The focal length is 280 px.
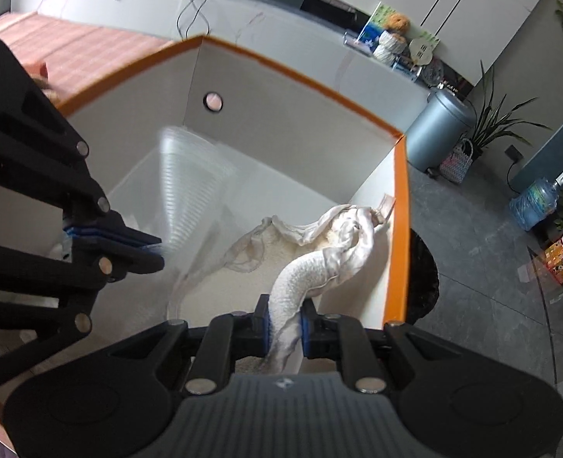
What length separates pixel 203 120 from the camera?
0.935 feet

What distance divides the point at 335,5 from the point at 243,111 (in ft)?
4.826

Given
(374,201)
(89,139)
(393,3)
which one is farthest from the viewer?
(393,3)

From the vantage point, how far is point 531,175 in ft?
5.041

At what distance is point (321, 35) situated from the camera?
45.42 inches

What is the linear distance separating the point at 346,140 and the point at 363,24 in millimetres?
1495

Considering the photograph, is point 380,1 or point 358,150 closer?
point 358,150

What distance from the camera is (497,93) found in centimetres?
125.9

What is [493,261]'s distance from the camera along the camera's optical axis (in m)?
1.181

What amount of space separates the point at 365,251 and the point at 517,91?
196.2 centimetres

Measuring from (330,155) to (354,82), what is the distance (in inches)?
49.41

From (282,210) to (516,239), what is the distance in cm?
193.9

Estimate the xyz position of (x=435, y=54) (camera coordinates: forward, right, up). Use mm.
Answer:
(1237, 854, 978)

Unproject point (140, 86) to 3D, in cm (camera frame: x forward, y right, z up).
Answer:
(18.1, -10.6, 10.7)

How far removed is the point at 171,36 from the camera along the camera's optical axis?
124.2 centimetres

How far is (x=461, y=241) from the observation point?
1.144 metres

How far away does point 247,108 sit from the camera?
10.22 inches

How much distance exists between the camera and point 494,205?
1.547m

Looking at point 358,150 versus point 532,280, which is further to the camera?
point 532,280

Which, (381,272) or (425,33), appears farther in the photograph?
(425,33)

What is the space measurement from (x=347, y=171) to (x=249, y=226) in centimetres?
10.9

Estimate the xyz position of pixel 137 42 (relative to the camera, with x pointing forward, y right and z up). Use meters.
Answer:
(0.393, -0.258, 0.334)

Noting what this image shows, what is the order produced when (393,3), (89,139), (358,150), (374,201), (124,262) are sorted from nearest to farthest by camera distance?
(124,262) < (89,139) < (374,201) < (358,150) < (393,3)
